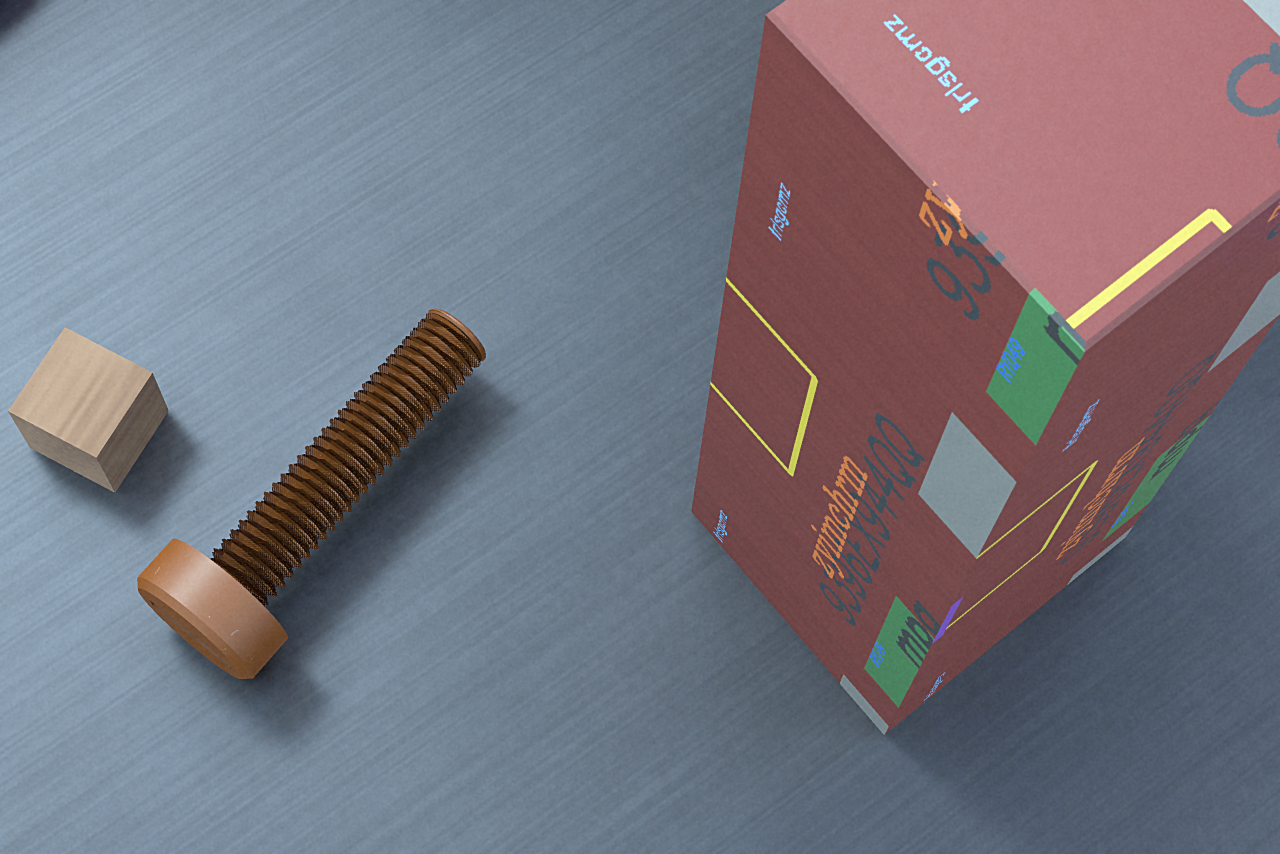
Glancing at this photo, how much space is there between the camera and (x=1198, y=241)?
299 mm

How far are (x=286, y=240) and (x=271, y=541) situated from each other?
0.261 ft

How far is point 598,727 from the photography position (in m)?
0.480

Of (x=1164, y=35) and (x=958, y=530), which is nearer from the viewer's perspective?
(x=1164, y=35)

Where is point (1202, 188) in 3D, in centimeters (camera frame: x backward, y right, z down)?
(-30.2, 7.2, -3.0)

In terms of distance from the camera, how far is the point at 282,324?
1.672 feet

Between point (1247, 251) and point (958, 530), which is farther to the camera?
point (958, 530)

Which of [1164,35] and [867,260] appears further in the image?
[867,260]

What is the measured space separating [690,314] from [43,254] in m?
0.141

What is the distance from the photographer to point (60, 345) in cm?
48.4

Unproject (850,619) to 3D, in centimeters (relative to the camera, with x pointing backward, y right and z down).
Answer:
(-44.9, 4.0, 3.7)

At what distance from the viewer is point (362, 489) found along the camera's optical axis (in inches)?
18.90

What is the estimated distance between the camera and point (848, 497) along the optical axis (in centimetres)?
40.5

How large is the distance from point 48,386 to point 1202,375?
9.16 inches

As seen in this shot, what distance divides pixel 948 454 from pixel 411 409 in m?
0.158

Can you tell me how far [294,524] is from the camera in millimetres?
471

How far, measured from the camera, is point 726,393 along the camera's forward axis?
0.425m
